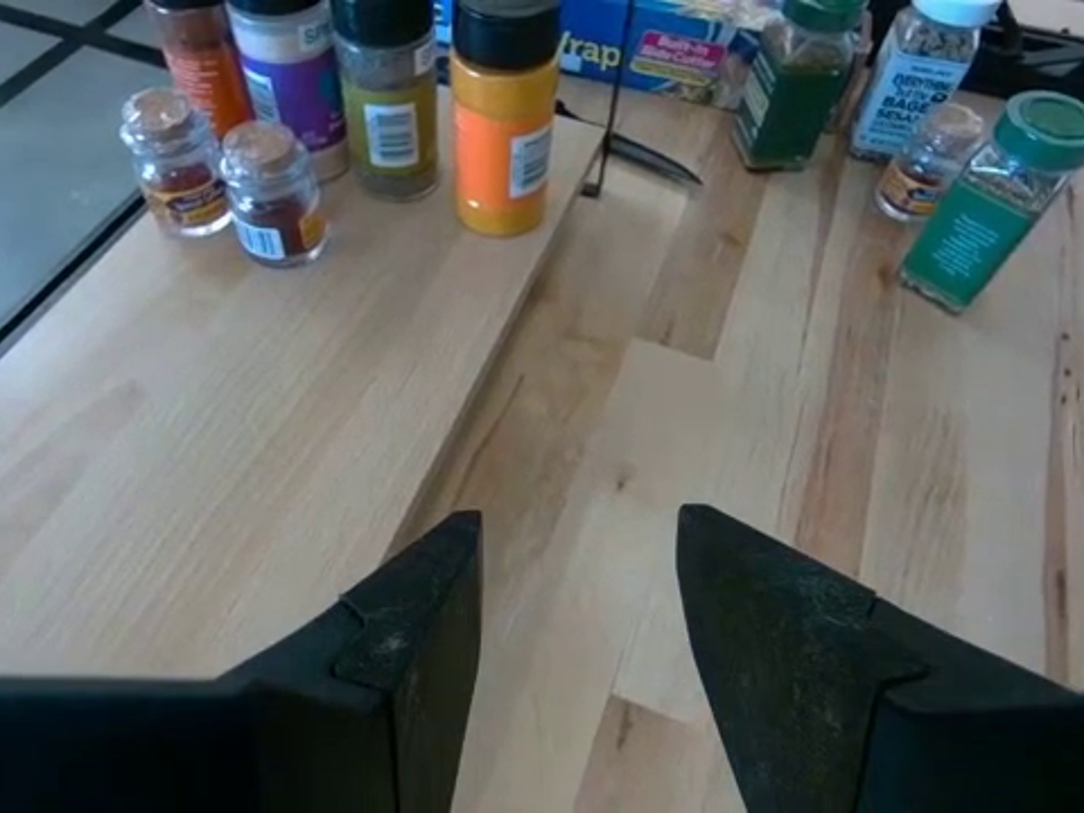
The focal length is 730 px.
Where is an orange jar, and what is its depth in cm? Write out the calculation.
Pixel: (497, 159)
Endpoints: (455, 115), (552, 120)
Size in the image = √((552 − 455)² + (120 − 115)²) = 97 px
Actual size ≈ 4.3 cm
Depth = focal length × actual size / size in the image = 730 × 4.3 / 97 = 32.4 cm
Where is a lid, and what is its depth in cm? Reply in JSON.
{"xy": [1051, 132], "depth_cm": 33.0}
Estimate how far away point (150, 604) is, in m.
0.26
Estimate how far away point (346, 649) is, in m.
0.06
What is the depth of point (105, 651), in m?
0.25
